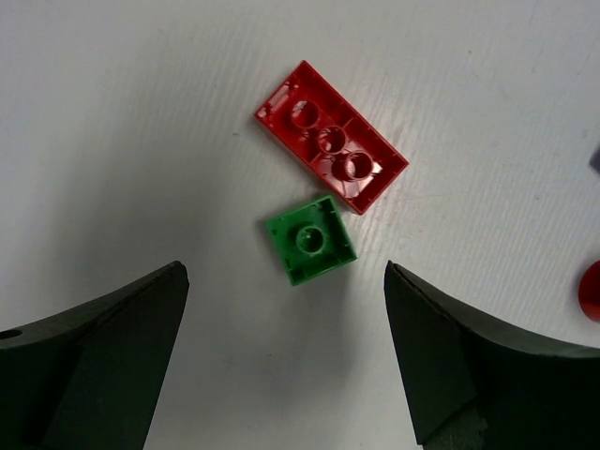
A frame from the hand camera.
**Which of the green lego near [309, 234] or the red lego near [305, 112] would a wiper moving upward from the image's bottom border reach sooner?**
the green lego

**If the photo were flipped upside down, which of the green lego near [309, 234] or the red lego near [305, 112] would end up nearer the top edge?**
the green lego

